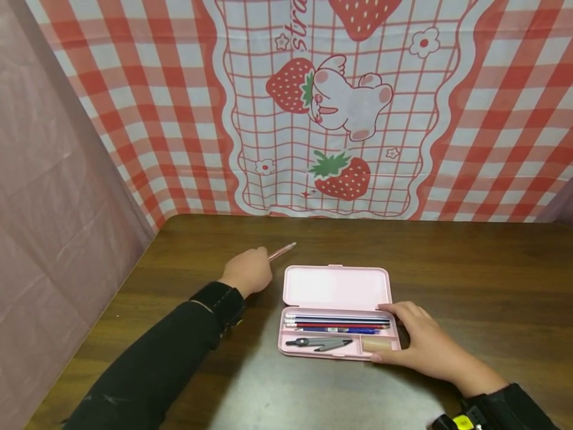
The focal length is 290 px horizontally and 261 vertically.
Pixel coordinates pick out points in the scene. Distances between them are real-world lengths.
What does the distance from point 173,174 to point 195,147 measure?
114 mm

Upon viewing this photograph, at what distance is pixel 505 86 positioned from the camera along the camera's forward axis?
489 millimetres

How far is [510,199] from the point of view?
0.651 metres

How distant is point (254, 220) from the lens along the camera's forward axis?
785 mm

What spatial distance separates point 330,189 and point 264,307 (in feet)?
1.079

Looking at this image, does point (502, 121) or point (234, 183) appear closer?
point (502, 121)

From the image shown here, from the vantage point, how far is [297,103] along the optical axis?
0.569 metres

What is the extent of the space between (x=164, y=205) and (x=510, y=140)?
790 mm

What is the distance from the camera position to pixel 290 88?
54.9 cm

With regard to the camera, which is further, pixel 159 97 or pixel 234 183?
pixel 234 183

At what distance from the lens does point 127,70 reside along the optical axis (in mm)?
533

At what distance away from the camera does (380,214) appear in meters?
0.728

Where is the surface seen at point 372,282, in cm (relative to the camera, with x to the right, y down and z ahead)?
(16.2, 14.2, 55.1)

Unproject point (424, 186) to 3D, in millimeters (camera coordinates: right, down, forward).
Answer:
(313, -70, 661)

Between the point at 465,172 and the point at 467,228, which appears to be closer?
the point at 465,172

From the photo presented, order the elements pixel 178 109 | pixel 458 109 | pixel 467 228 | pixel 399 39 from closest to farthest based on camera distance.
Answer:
pixel 399 39, pixel 458 109, pixel 178 109, pixel 467 228

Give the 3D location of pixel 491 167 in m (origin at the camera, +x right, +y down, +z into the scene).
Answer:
(0.420, -0.108, 0.599)

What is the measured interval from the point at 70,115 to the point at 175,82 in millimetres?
188

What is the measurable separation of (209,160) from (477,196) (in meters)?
0.616

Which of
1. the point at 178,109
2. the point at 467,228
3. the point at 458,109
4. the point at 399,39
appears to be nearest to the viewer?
the point at 399,39

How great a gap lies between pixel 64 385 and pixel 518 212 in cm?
96.3

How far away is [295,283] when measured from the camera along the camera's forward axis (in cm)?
56.2

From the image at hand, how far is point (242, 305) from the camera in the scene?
0.452 metres
